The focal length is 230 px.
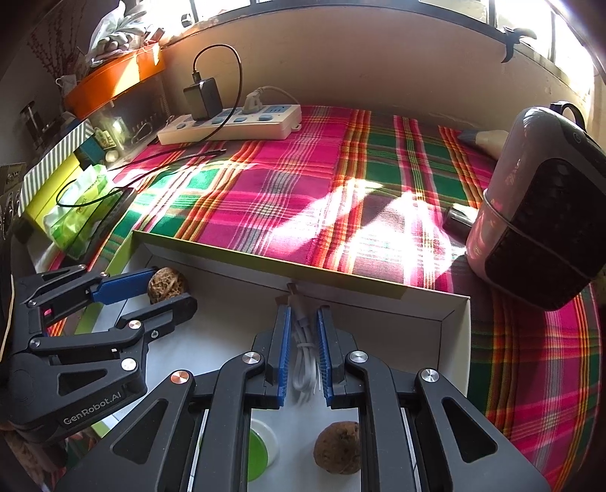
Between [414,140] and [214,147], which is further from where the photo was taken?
[214,147]

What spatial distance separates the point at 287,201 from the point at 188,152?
0.210 metres

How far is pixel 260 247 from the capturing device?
175 mm

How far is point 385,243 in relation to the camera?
0.547 feet

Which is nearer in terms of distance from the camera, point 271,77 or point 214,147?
point 214,147

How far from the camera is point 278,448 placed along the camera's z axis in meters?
0.094

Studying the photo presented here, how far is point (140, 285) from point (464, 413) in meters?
0.192

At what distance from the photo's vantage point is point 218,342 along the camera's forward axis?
13.4cm

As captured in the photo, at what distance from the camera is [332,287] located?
127mm

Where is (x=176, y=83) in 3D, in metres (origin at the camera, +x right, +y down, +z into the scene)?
(-0.292, -0.398, 0.376)

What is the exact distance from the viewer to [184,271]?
0.166m

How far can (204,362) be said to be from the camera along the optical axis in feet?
0.415

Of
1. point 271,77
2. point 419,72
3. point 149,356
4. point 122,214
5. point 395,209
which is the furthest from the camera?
point 271,77

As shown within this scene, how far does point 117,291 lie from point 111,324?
47 millimetres

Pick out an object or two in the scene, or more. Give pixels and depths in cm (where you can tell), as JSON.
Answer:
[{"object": "coiled white cable", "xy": [303, 363]}, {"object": "green lid", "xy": [258, 450], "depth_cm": 7.3}]

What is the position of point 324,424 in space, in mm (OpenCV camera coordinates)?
(12, 93, 101)

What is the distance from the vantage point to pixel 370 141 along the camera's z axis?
25.9cm

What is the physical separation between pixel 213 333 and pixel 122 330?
0.062 m
